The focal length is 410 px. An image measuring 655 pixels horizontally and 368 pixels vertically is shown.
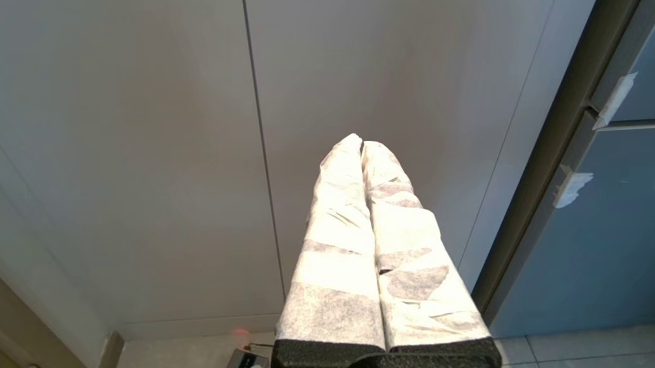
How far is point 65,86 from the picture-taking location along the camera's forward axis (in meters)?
0.643

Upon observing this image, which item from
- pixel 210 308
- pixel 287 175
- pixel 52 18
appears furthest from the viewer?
pixel 210 308

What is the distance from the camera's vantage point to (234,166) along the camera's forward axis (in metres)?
0.802

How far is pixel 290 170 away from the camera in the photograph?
824 millimetres

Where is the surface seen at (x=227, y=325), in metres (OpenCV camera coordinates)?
(-0.294, 0.416, 1.228)

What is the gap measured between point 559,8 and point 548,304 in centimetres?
80.6

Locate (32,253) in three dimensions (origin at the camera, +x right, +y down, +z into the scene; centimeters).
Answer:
(-60.6, 14.2, 84.8)

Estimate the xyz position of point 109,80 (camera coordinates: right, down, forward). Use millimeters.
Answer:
(-341, -161, 643)

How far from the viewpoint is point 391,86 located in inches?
28.08

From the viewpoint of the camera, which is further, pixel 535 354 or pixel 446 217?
pixel 535 354

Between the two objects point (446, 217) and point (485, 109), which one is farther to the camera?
point (446, 217)

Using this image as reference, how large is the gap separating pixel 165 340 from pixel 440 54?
111.4 centimetres

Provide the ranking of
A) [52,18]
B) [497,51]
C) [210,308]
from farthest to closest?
[210,308]
[497,51]
[52,18]

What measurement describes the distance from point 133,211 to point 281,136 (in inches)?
13.94

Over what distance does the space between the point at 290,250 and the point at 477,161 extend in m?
0.467

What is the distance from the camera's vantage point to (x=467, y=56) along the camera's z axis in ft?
2.250

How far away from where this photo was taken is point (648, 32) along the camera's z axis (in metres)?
0.592

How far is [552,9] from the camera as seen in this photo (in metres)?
0.644

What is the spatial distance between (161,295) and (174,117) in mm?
572

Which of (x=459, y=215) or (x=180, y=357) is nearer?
(x=459, y=215)

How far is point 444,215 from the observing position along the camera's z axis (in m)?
0.957

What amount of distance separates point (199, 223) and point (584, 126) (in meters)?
0.774

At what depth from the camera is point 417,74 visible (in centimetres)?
70.0
